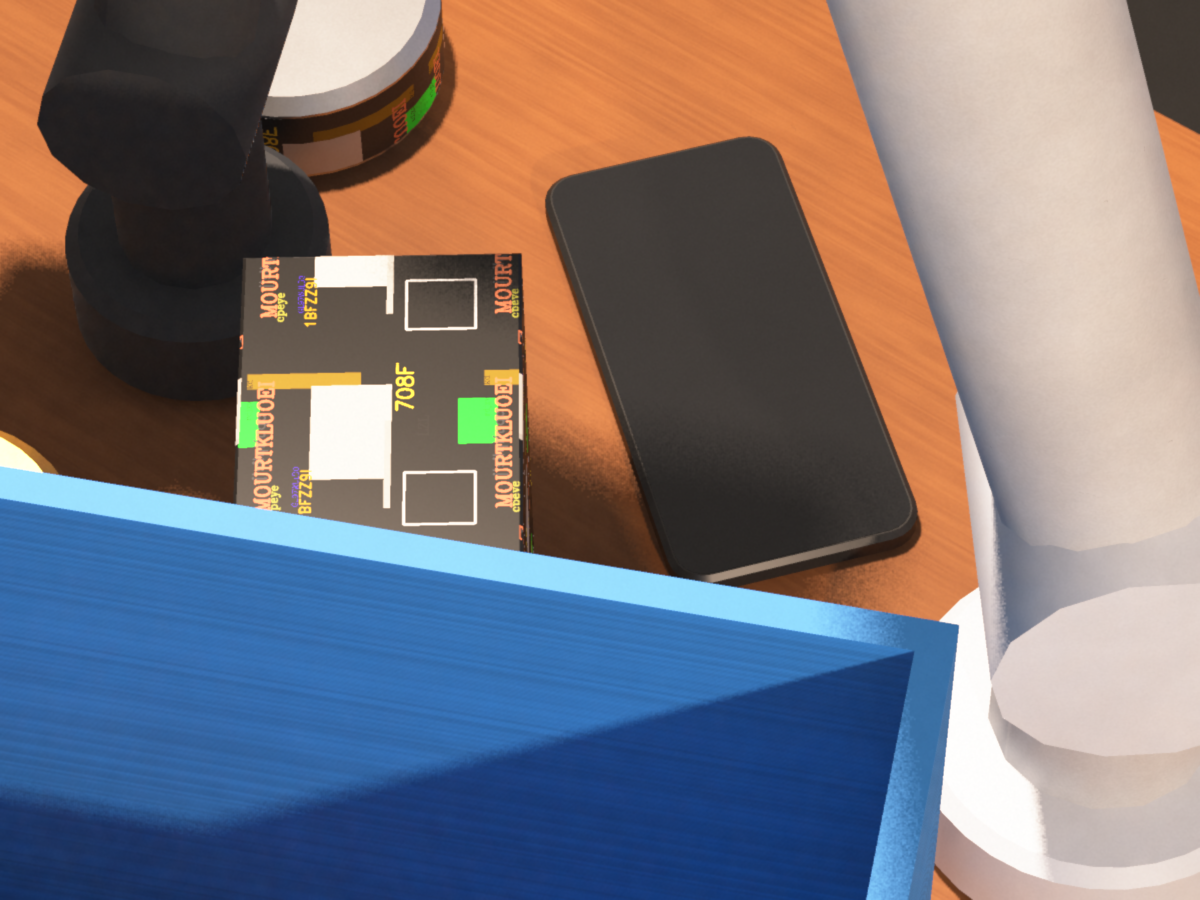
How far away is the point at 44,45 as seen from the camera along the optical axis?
1.273m

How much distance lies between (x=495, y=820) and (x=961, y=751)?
0.517 feet

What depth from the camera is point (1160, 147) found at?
905mm

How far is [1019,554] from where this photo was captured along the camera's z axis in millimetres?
1001

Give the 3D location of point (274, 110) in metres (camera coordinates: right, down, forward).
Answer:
(-0.091, -0.095, 1.216)

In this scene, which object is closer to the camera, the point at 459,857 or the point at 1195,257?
the point at 459,857

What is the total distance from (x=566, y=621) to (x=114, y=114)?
259 millimetres

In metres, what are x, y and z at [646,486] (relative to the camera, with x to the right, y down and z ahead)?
(0.013, 0.010, 1.172)

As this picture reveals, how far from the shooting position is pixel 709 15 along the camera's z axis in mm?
1277

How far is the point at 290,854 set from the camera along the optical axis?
101.6 cm

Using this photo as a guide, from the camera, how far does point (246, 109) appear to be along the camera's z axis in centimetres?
110.8

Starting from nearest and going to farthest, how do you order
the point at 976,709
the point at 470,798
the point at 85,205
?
the point at 470,798 < the point at 976,709 < the point at 85,205

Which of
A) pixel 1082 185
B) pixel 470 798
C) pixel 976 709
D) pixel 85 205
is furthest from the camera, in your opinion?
pixel 85 205

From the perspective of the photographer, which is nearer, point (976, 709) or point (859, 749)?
point (859, 749)

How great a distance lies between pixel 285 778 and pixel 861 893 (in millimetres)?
133

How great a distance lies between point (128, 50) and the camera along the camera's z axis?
1.095 m

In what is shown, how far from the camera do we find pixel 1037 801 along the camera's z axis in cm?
108.3

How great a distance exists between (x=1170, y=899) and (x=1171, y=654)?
0.104m

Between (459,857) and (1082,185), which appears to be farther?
(459,857)

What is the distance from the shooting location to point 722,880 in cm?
98.4

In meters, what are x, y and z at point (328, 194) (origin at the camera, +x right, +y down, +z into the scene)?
(-0.077, -0.073, 1.240)

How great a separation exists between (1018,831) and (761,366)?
0.175 m
